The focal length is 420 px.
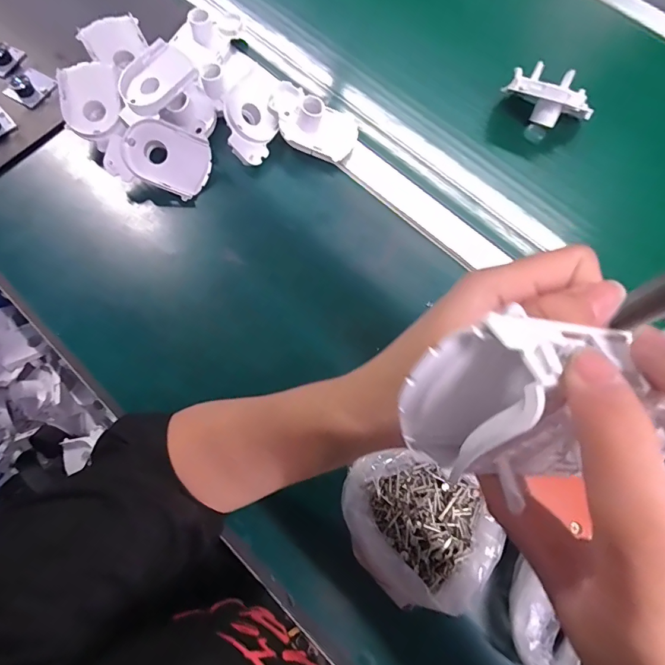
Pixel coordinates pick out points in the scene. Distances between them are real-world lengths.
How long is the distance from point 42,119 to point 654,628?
64.4 cm

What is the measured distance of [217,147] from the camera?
46.3 centimetres

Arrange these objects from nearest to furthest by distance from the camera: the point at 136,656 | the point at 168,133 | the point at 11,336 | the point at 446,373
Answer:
the point at 446,373, the point at 136,656, the point at 168,133, the point at 11,336

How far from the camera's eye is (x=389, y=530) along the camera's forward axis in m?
0.290

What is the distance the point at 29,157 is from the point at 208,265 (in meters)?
0.238

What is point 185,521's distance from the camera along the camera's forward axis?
26.2 cm

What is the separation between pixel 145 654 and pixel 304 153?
0.454 metres

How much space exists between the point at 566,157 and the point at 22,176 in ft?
2.054

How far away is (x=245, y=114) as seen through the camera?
461mm

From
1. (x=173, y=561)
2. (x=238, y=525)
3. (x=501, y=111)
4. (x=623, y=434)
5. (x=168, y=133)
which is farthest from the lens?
(x=501, y=111)

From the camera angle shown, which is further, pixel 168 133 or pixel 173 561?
pixel 168 133

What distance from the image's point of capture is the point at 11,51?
19.30 inches

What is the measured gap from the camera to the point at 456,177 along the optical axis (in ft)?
1.633

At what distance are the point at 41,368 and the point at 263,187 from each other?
480 mm

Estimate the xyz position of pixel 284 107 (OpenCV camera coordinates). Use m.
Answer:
(-0.054, -0.247, 0.466)

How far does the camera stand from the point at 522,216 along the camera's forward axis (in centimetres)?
47.6

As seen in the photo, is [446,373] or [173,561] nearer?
[446,373]

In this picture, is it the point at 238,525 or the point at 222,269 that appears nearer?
the point at 238,525

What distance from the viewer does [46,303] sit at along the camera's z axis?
411 mm

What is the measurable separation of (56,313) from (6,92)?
0.281 m

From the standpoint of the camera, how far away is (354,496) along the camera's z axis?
28.9 centimetres

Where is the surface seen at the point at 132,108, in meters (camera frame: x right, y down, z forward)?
(-0.216, -0.241, 0.450)

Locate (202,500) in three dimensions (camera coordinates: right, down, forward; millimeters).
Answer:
(-86, 110, 270)
